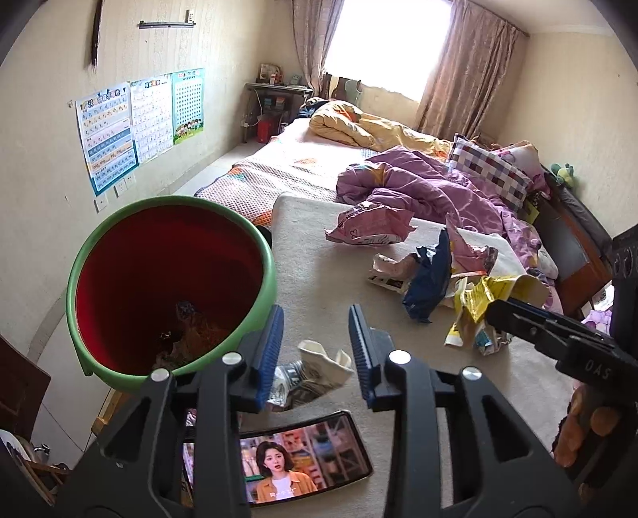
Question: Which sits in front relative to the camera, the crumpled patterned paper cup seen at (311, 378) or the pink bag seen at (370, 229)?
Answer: The crumpled patterned paper cup

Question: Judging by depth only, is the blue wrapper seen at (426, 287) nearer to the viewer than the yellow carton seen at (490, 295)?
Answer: No

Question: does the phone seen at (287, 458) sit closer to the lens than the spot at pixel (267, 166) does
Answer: Yes

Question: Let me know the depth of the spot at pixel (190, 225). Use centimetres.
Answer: 29.7 centimetres

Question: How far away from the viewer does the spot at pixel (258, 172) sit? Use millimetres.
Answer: 1120 millimetres

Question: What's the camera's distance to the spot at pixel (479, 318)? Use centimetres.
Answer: 13.5 centimetres

